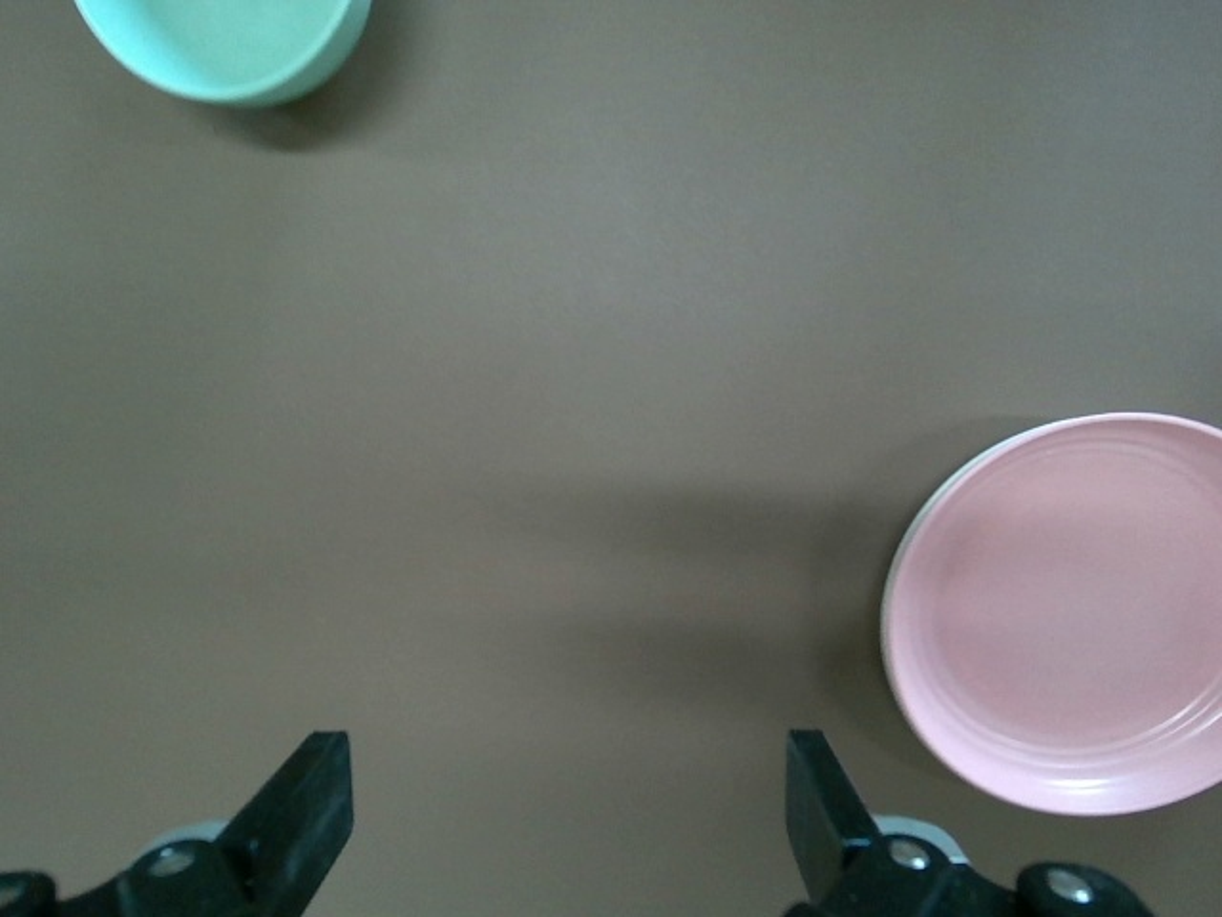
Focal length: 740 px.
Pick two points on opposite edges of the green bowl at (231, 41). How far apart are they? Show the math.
Real span ≈ 10.1 cm
Opposite edges: (111, 54), (350, 54)
Apparent span = 350 − 111 = 239 px
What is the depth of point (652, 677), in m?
0.397
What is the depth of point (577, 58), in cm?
35.6
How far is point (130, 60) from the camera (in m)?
0.324
